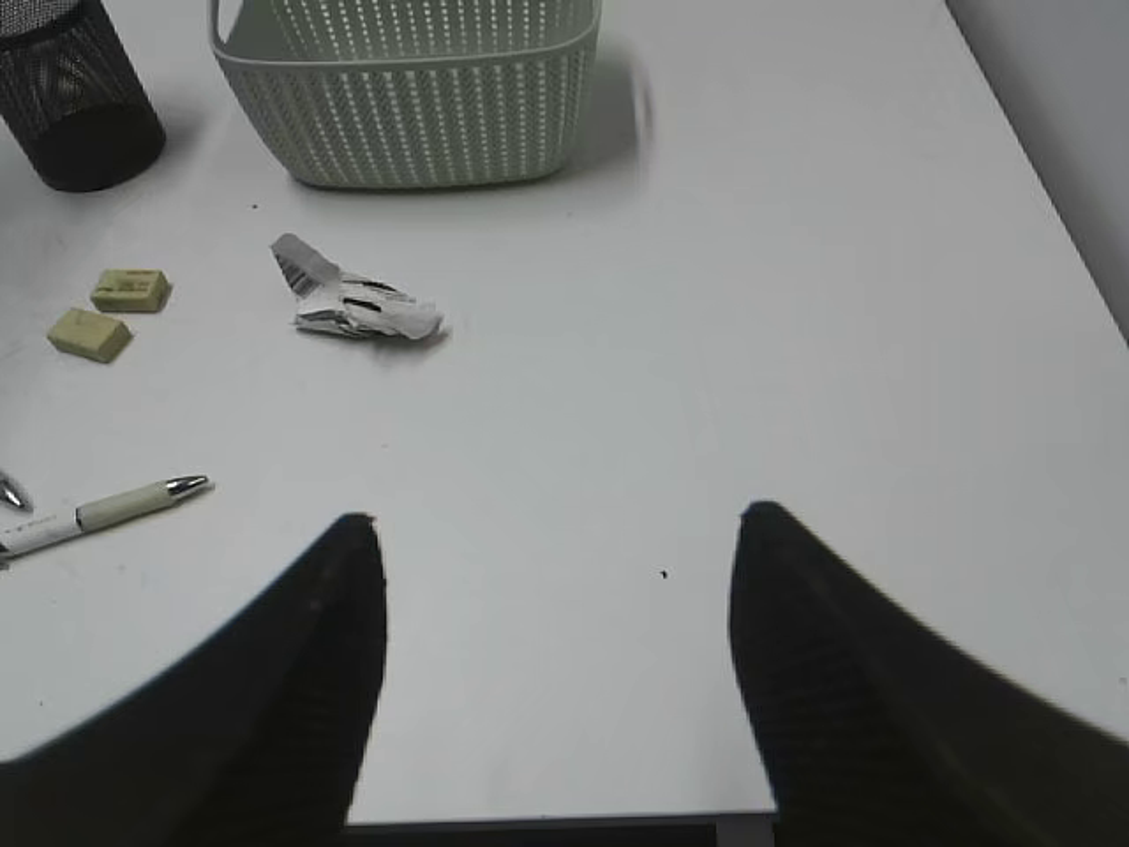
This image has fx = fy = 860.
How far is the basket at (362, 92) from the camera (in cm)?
45.6
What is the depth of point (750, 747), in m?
0.320
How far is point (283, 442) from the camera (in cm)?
40.9
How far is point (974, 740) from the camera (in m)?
0.068
